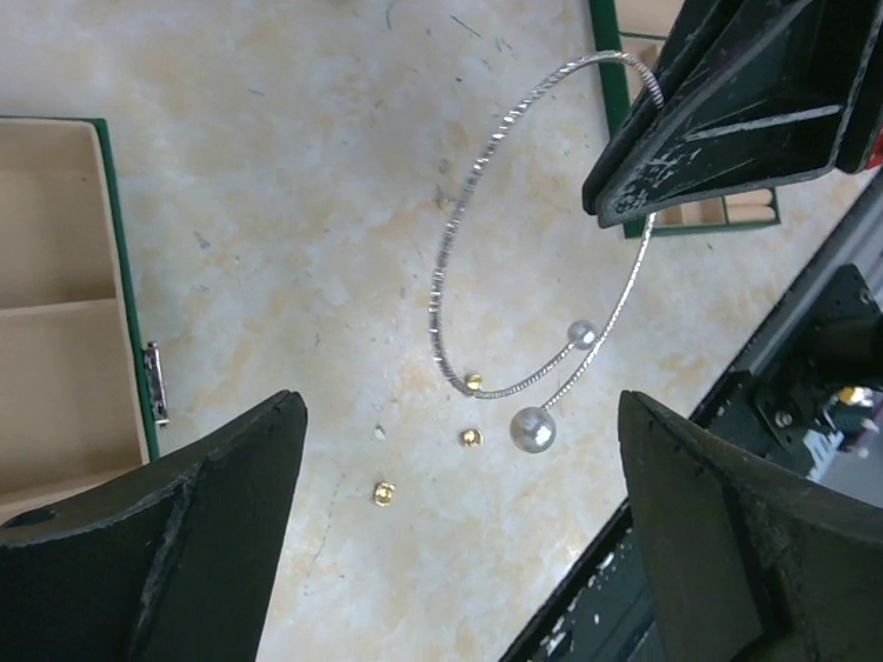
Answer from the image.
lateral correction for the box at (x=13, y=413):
0.20 meters left
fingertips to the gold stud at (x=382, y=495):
0.22 meters
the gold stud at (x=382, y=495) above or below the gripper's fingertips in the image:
below
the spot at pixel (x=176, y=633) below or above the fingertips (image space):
below
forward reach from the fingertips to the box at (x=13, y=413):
0.06 meters
